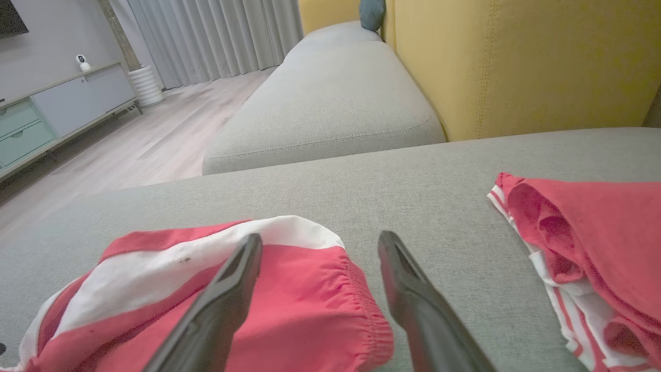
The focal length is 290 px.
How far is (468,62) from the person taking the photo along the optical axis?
0.52 m

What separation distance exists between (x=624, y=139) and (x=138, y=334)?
56.4cm

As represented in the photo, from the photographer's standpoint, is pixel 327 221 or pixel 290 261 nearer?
pixel 290 261

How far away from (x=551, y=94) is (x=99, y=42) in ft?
12.74

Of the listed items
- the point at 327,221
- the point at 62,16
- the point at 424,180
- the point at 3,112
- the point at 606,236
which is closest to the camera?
the point at 606,236

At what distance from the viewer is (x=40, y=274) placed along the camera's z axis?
0.32 m

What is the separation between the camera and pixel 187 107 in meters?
2.74

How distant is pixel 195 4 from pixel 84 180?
268.0 centimetres

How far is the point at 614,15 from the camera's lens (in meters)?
0.42

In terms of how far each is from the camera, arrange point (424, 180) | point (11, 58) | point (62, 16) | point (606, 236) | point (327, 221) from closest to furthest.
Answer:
point (606, 236) → point (327, 221) → point (424, 180) → point (11, 58) → point (62, 16)

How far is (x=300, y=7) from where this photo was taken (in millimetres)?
2629

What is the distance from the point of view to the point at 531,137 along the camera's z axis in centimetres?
41.5

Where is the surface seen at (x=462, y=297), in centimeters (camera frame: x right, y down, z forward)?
(9.7, 8.1, 20.6)

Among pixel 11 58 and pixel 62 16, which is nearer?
pixel 11 58

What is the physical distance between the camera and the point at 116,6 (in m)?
3.17

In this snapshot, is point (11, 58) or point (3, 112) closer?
point (3, 112)

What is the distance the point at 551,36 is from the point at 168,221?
602 millimetres

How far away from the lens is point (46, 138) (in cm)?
193.0

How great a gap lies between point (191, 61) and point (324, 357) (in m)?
4.31

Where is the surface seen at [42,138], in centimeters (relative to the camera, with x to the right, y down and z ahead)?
(-202.3, -34.4, 190.0)

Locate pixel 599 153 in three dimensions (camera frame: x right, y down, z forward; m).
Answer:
(0.314, -0.038, 0.347)

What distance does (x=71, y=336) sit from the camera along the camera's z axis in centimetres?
15.6

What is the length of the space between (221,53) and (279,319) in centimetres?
410.7
